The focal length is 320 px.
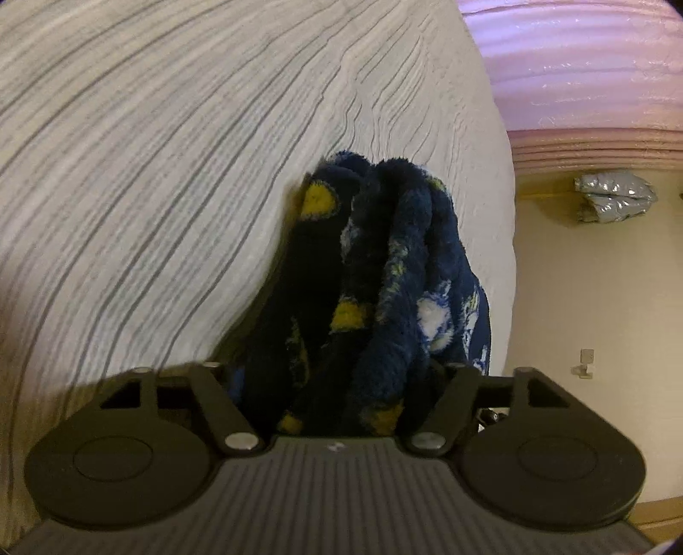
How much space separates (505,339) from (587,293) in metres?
1.107

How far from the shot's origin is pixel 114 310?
0.104 metres

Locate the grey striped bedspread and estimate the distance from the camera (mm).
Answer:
(171, 171), 125 mm

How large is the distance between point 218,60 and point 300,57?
8.6cm

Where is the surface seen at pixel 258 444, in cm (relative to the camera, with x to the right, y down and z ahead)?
(-1.7, 3.7, 6.0)

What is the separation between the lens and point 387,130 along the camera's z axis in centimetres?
31.8

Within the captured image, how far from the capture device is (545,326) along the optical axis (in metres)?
1.602

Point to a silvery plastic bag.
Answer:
[615,197]

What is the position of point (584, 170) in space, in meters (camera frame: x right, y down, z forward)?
(1.669, -0.694, 1.563)

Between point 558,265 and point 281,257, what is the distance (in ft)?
7.094

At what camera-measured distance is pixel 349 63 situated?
258 mm

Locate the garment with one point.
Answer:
(376, 278)

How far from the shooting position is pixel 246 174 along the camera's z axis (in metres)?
0.162

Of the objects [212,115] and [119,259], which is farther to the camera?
[212,115]

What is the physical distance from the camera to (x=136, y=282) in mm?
113

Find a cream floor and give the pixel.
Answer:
[598,299]

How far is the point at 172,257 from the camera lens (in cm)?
12.7

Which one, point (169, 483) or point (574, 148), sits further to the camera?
point (574, 148)

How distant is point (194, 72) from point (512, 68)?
77.93 inches

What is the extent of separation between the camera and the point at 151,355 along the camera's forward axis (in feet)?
0.383

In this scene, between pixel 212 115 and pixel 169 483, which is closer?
pixel 169 483
